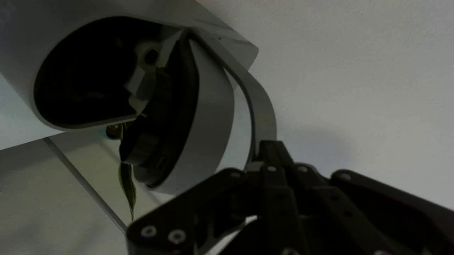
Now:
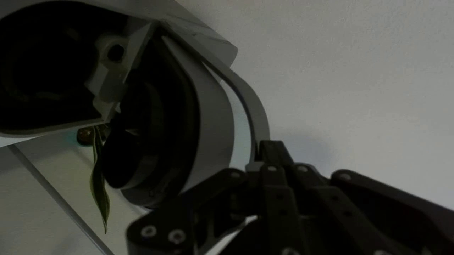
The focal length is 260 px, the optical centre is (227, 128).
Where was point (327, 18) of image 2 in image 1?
[347, 16]
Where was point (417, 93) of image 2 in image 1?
[439, 92]
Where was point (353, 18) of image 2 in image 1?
[374, 17]
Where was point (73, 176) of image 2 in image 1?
[99, 167]
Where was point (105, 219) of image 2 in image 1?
[131, 207]
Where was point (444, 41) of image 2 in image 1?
out of view
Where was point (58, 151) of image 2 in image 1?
[86, 143]
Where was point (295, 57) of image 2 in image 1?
[314, 56]
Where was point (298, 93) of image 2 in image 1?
[317, 91]
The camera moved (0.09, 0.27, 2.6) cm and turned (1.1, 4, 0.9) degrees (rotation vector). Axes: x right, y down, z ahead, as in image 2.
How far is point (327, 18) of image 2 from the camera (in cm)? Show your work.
Match in image 1: (347, 16)
Lens distortion: small
Without the rotation = (347, 16) rotated by (-1.1, -4, -0.9) degrees = (323, 23)
Disparity in y = 23 - 18 = 5 px, too small to triangulate
Depth ~ 60.9 cm
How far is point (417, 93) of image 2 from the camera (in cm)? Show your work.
Match in image 1: (439, 92)
Lens distortion: small
Without the rotation = (439, 92) rotated by (-1.1, -4, -0.9) degrees = (409, 96)
Disparity in x = 409 - 417 = -8 px, too small to triangulate
Depth ~ 56.2 cm
